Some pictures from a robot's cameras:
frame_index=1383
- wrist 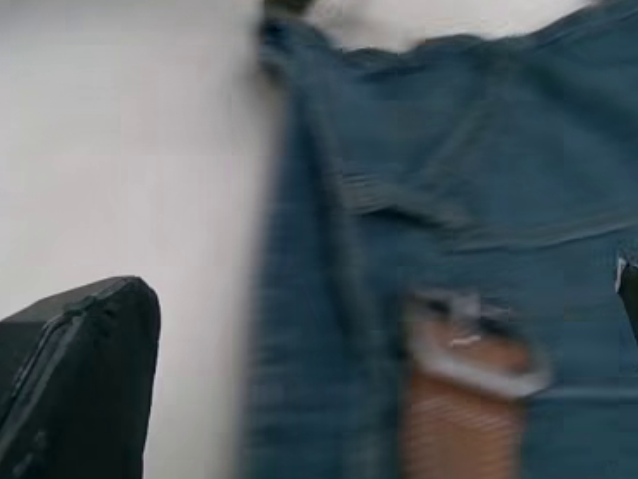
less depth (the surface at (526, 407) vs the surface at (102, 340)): The surface at (102, 340)
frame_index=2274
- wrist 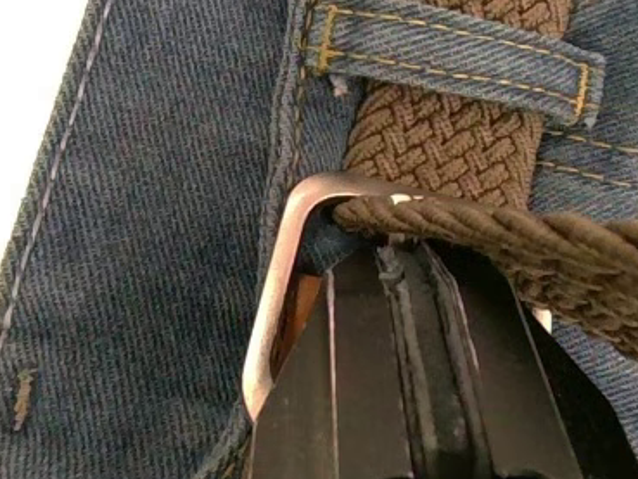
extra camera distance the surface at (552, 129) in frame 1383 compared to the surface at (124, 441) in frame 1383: 7.7 inches
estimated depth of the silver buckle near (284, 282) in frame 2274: 3.6 inches
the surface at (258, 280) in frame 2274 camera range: 3.8 inches
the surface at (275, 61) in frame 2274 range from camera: 4.1 inches
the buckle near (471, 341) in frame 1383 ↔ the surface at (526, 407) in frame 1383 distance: 1.0 inches
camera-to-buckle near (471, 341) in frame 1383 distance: 7.3 inches
